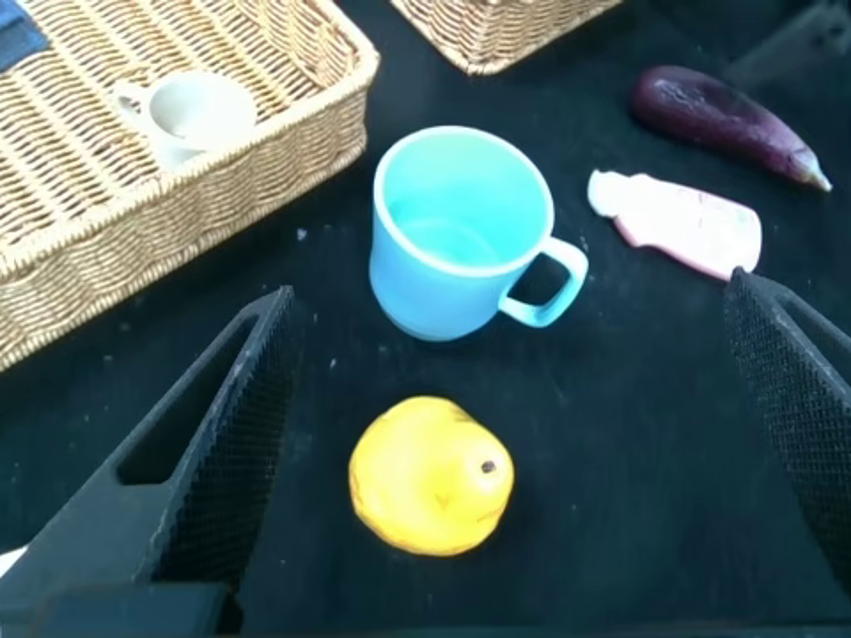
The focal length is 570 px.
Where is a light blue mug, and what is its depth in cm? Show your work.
Location: (463, 197)
Edges: (459, 127), (485, 321)
Apparent size = sqrt((485 - 459)**2 + (321 - 127)**2) = 196 px
True size ~ 9.4 cm
Distance = focal length * true size / apparent size = 570 * 9.4 / 196 = 27.3 cm
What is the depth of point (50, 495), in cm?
25.0
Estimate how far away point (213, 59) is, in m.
0.36
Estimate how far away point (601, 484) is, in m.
0.31
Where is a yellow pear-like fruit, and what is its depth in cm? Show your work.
Location: (431, 463)
Edges: (367, 429), (492, 531)
Apparent size = sqrt((492 - 367)**2 + (531 - 429)**2) = 161 px
True size ~ 7.0 cm
Distance = focal length * true size / apparent size = 570 * 7.0 / 161 = 24.8 cm
